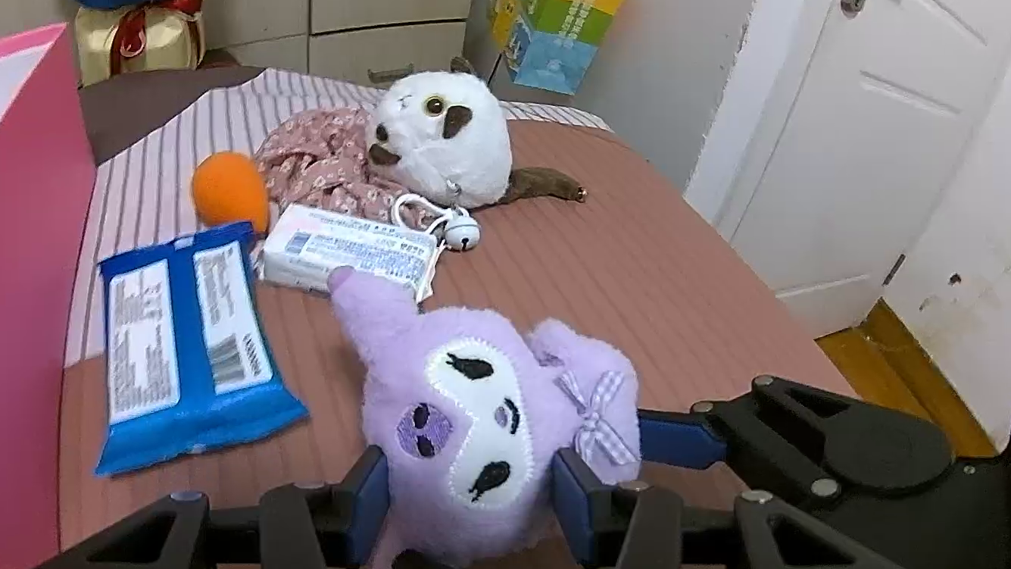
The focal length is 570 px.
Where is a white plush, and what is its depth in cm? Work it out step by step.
Location: (470, 160)
Edges: (367, 139), (509, 139)
Size in the image = 509 - 367 = 142 px
True size ≈ 7.7 cm
Depth = focal length * true size / size in the image = 570 * 7.7 / 142 = 30.9 cm
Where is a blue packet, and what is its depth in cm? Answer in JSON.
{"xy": [193, 376], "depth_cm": 19.3}
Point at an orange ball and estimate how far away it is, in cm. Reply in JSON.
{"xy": [226, 184], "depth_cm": 26.4}
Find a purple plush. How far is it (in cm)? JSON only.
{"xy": [470, 406], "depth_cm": 14.7}
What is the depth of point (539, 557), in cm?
18.9
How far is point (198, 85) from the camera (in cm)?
41.5
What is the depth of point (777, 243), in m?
0.868
